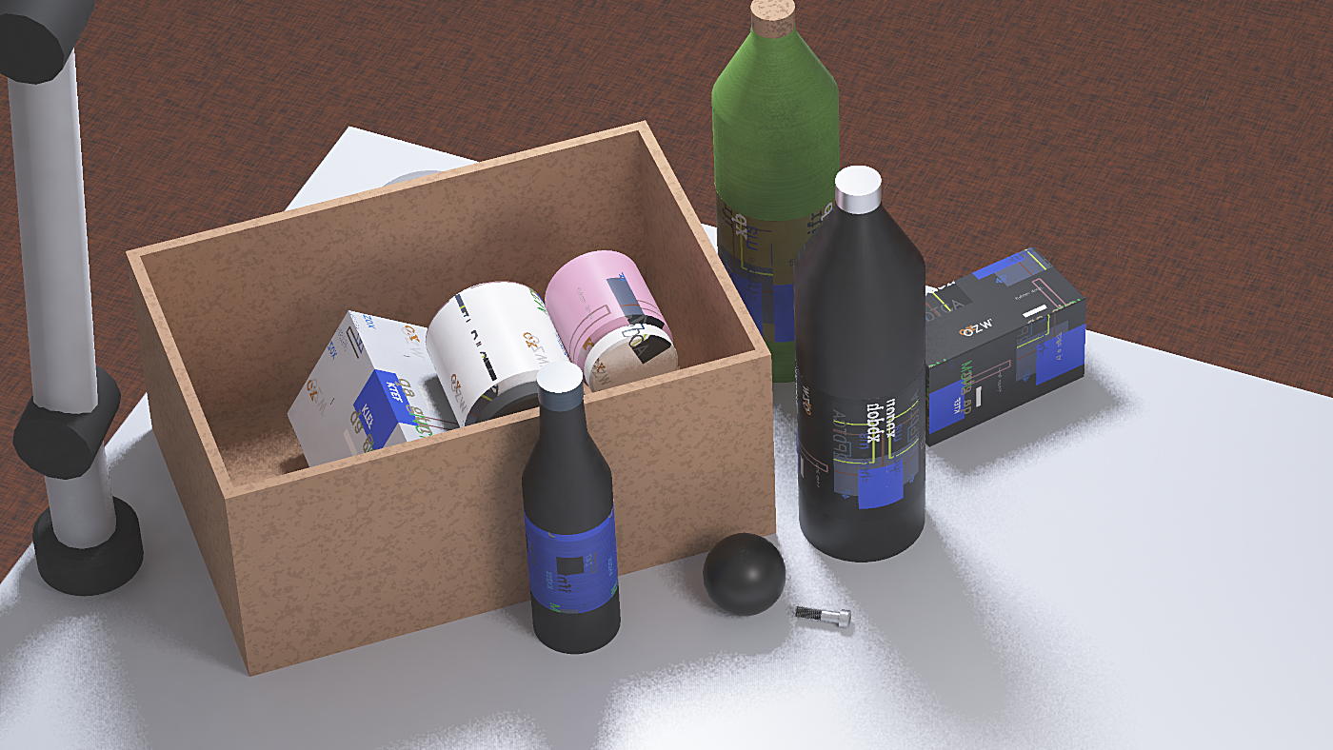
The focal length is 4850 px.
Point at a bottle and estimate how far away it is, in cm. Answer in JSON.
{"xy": [860, 378], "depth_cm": 322.4}
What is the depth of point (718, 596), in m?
3.283
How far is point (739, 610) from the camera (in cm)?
328.5
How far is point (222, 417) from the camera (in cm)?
346.8
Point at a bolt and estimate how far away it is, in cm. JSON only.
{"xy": [825, 615], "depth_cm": 329.5}
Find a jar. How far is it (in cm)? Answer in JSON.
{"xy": [609, 321], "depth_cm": 327.7}
